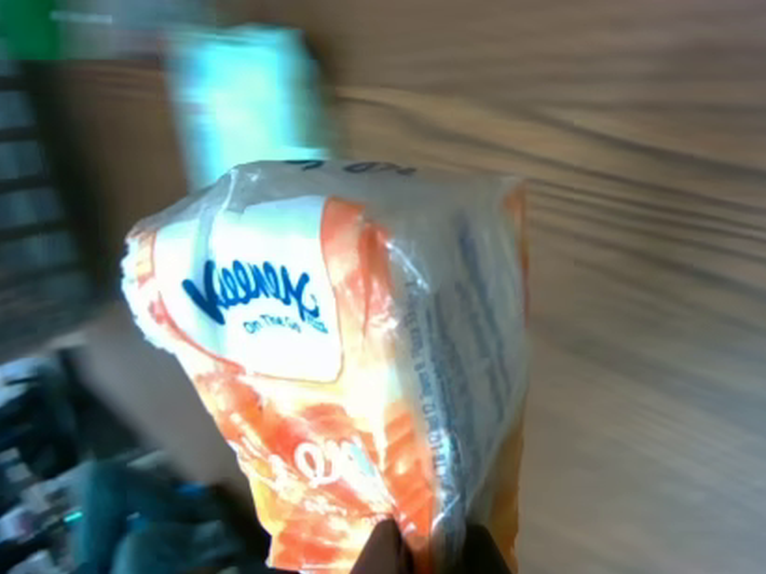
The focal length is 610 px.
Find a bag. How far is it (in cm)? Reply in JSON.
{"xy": [325, 280], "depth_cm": 7.5}
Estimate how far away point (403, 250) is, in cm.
7.1
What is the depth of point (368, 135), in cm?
25.6
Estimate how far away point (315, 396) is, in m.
0.09
